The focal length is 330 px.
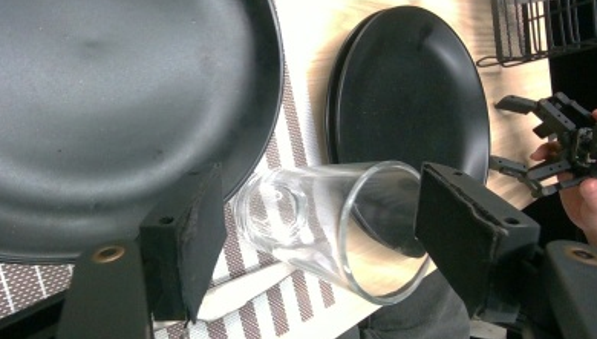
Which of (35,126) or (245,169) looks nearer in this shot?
(35,126)

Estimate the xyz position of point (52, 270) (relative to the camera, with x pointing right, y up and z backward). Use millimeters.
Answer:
(-124, -51, -164)

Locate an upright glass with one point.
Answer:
(331, 229)

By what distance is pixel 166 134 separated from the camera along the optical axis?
0.188 metres

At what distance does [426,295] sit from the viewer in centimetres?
45.3

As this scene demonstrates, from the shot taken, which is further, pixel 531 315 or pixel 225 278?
pixel 225 278

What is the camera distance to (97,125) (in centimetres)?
16.8

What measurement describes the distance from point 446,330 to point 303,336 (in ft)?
0.945

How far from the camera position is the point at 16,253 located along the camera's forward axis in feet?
0.443

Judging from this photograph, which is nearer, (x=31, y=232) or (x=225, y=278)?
(x=31, y=232)

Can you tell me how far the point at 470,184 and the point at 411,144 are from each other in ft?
0.749

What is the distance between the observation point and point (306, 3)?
0.843ft

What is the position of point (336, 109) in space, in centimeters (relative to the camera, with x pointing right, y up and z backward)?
(2.5, 4.1, -22.8)

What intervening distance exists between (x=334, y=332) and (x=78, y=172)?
220 millimetres

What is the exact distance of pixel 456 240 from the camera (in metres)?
0.083

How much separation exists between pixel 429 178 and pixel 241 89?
0.476 feet

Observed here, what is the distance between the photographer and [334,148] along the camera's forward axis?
23.5 centimetres

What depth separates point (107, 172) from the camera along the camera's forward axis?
0.170 m
